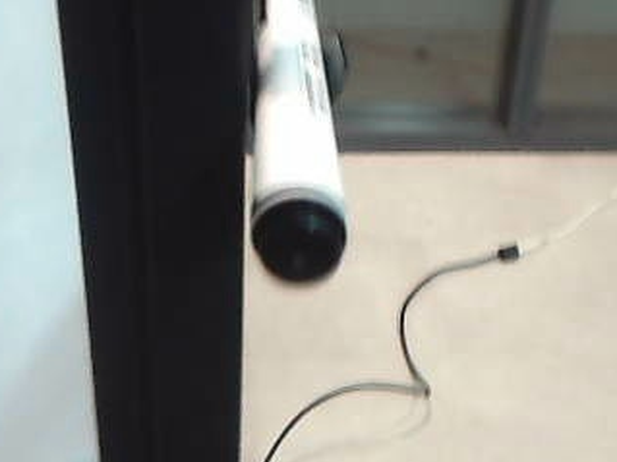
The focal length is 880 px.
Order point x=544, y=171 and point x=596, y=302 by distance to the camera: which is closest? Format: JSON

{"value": "point x=596, y=302"}

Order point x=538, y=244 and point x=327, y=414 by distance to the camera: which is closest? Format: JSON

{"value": "point x=327, y=414"}

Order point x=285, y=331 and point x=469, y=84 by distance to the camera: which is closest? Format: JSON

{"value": "point x=285, y=331"}

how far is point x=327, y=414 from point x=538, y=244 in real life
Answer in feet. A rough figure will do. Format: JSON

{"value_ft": 2}

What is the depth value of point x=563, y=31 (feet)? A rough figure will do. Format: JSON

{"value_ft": 6}

